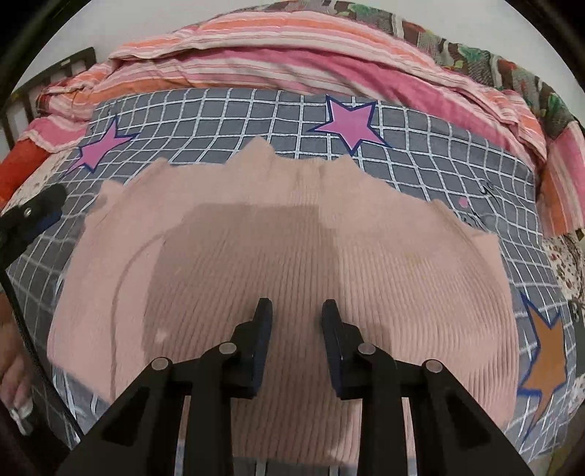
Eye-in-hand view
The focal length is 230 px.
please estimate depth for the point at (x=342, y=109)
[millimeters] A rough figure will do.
305

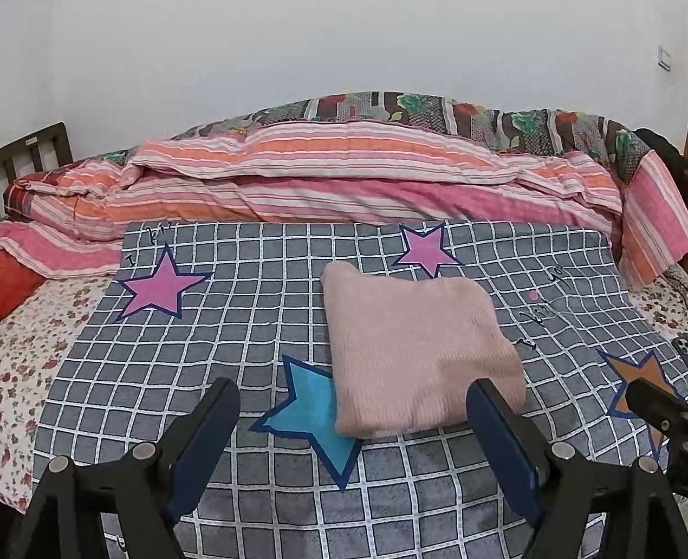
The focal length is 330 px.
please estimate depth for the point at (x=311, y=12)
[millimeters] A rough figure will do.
611

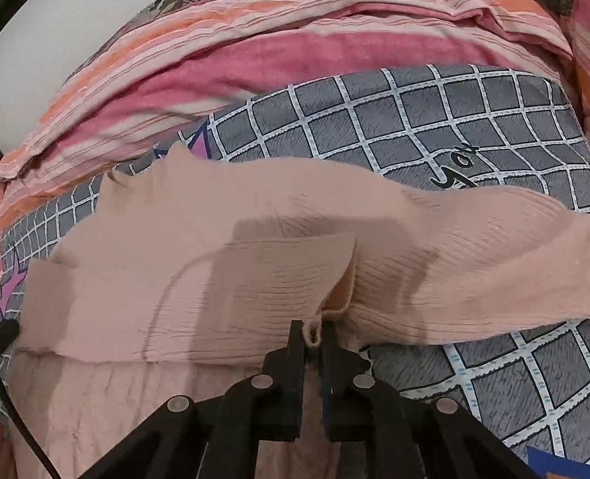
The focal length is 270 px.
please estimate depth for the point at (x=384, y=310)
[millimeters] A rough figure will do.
118

